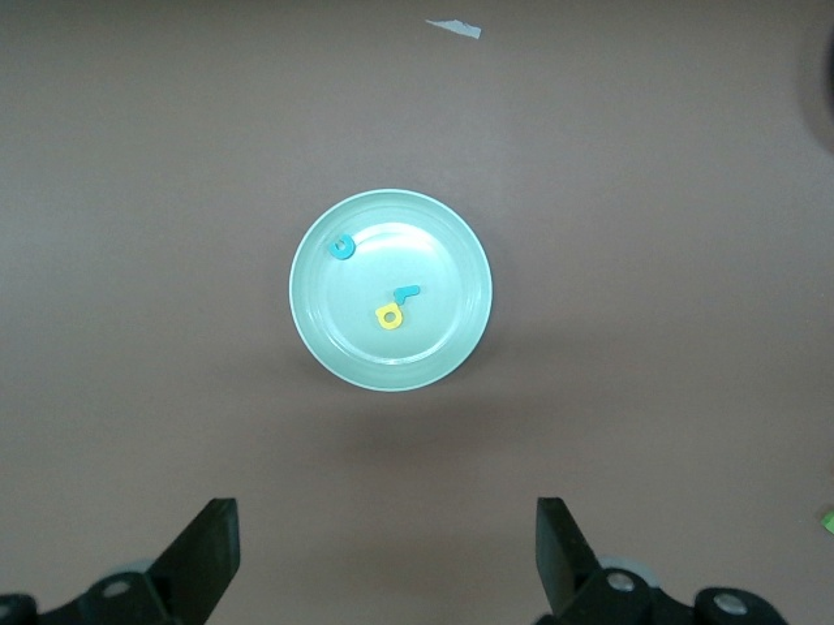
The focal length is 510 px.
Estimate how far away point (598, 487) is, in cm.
54.0
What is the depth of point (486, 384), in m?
0.528
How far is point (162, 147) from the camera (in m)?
0.503
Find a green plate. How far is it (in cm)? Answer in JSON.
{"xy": [442, 339], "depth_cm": 51.5}
